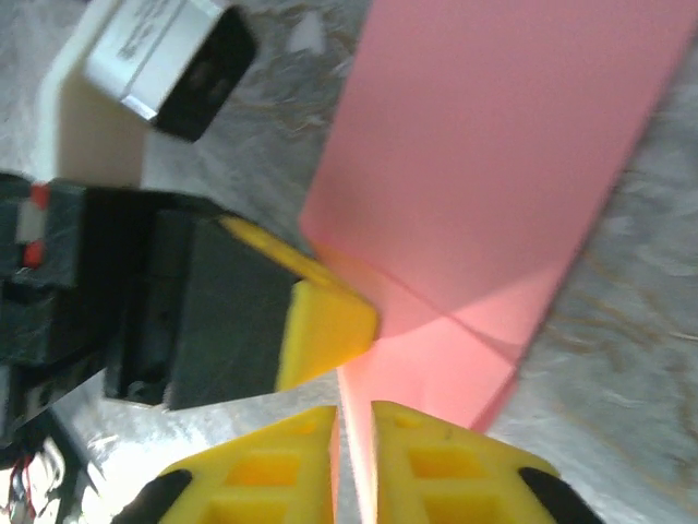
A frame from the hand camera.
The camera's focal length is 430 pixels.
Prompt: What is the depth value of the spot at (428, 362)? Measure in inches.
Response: 5.6 in.

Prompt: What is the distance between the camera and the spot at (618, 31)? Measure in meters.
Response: 0.110 m.

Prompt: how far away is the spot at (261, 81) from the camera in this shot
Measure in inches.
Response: 7.7 in.

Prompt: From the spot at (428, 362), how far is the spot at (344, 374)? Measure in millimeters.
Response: 37 mm.

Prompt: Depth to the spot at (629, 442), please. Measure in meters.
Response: 0.108 m.

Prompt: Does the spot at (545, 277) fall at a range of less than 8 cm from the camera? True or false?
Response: False.

